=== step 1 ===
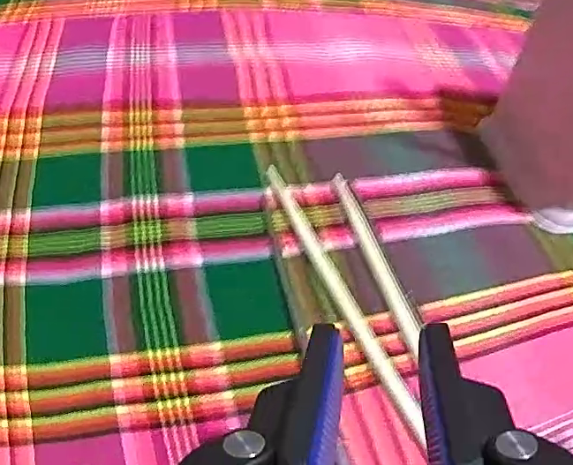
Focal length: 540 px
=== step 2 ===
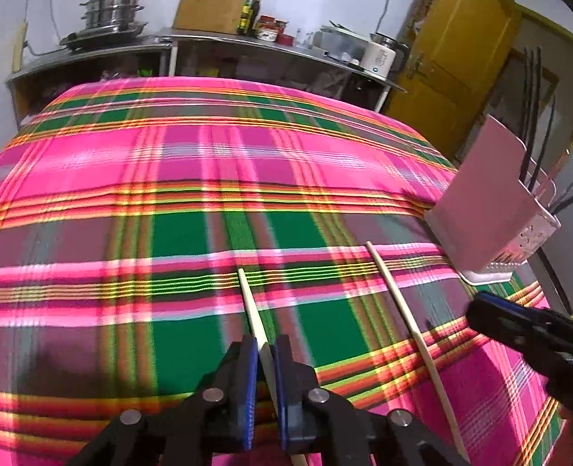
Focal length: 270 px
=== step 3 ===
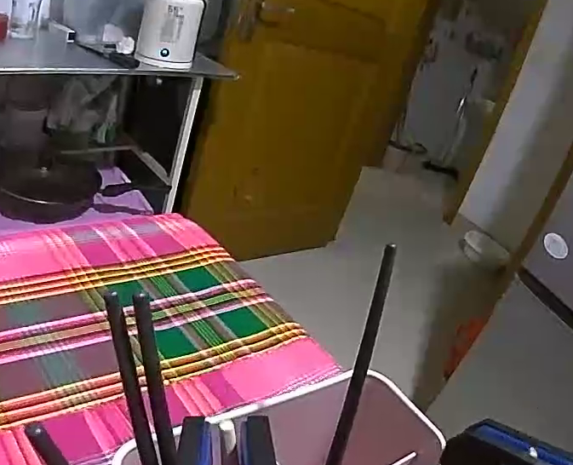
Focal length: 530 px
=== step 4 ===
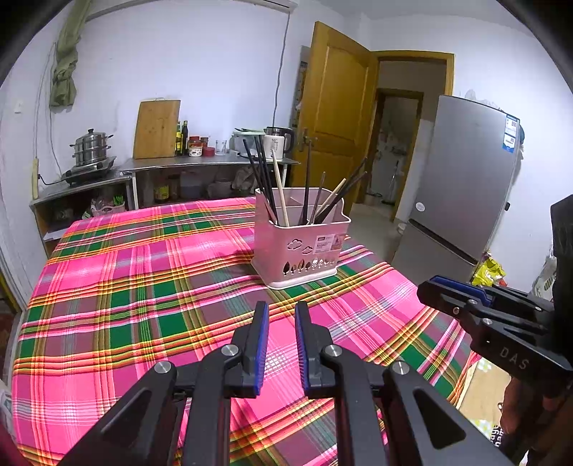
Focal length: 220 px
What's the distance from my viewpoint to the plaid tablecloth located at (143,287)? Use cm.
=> 30.4 cm
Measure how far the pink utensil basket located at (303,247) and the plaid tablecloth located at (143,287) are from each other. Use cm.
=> 26.9 cm
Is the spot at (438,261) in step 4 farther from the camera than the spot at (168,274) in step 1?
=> yes
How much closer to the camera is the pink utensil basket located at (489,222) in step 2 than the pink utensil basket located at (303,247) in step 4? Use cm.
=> 14.7 cm
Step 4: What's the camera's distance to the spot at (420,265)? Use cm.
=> 108.0 cm
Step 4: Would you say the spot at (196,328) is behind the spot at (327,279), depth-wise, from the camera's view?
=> no
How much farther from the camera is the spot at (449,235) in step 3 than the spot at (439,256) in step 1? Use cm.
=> 266.5 cm
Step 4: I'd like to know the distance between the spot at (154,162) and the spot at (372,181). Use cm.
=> 337.4 cm
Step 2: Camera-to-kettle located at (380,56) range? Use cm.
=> 102.3 cm
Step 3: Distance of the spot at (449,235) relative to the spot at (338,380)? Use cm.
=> 282.5 cm
